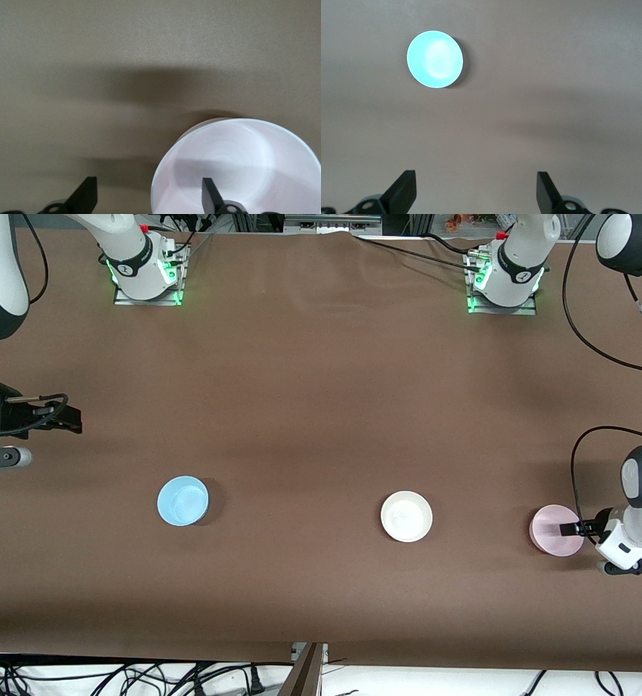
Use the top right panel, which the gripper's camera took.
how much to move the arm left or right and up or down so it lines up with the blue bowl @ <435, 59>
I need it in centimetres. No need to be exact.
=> Needs 11 cm left and 12 cm up to point at the blue bowl @ <435, 59>.
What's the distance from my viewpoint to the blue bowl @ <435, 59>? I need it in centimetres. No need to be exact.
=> 47 cm, roughly.
